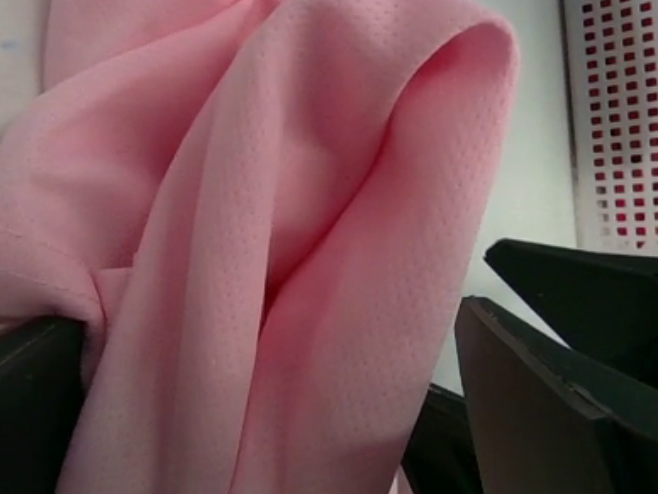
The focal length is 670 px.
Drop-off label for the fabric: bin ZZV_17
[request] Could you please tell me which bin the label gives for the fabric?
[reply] Bin ZZV_17
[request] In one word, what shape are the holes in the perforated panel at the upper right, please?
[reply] Square
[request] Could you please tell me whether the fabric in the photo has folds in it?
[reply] Yes, it does.
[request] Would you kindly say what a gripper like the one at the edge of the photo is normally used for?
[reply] Grasping and holding objects
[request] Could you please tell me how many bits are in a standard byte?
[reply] Eight bits
[request] Let me know the depth of the basket at (633, 70). Measure in millimetres. A rough figure will do. Answer in JSON.
[reply] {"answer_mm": 472}
